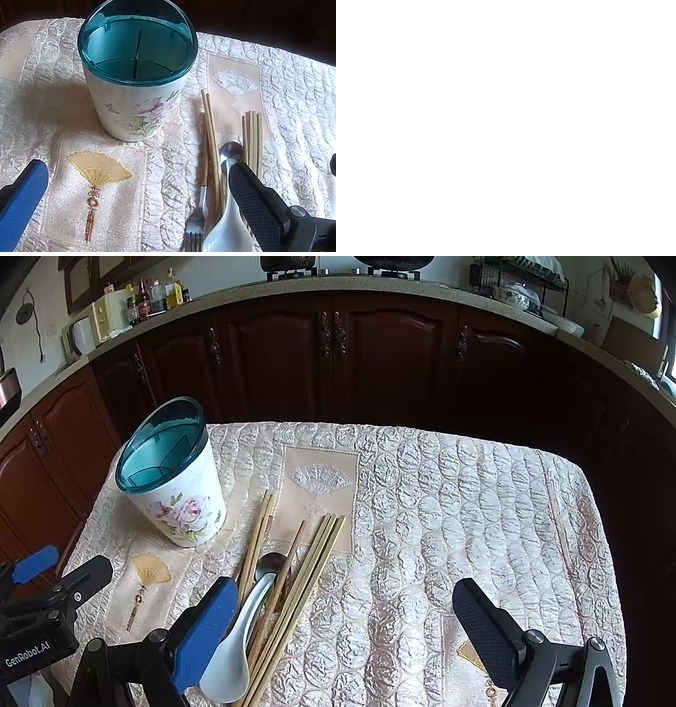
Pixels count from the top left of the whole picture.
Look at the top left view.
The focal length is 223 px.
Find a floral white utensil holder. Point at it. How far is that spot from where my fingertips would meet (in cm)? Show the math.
Where the fingertips would meet: at (137, 162), depth ~ 13.1 cm
Floral white utensil holder: at (137, 81), depth ~ 18.4 cm
Forward = object depth - fingertip depth = 18.4 - 13.1 = 5.3 cm
Right of the fingertips ~ 0.0 cm
Down from the fingertips ~ -5.4 cm
Distance = sqrt(forward**2 + right**2 + down**2) = sqrt(5.3**2 + 0.0**2 + (-5.4)**2) = 7.6 cm
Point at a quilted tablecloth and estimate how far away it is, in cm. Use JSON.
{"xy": [303, 99], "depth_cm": 32.7}
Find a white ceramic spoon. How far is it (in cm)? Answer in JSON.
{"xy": [228, 240], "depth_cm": 18.7}
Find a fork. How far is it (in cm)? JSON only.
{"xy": [195, 233], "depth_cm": 20.2}
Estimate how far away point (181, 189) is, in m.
0.235
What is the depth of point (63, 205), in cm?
21.0
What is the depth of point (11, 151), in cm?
24.6
